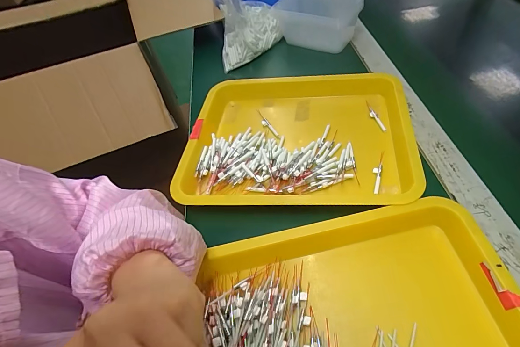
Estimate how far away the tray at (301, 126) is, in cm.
43.2
